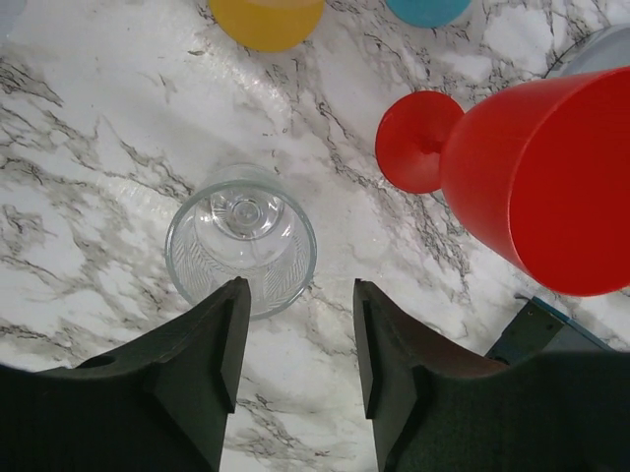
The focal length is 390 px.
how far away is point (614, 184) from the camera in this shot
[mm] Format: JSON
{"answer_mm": 161}
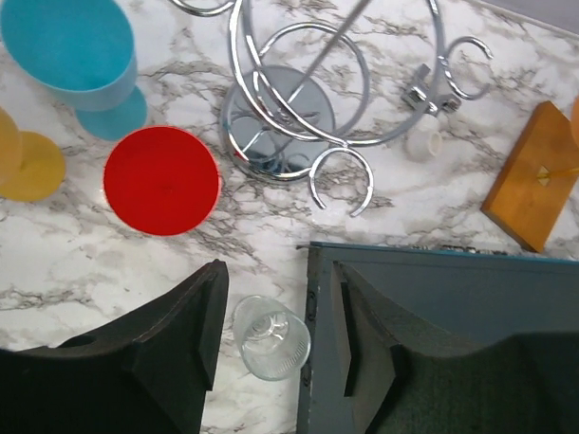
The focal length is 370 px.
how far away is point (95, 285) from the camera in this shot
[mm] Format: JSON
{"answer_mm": 412}
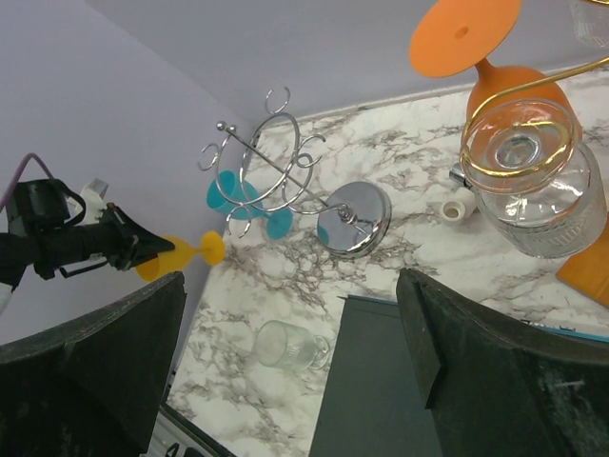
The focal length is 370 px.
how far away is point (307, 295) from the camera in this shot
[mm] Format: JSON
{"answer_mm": 689}
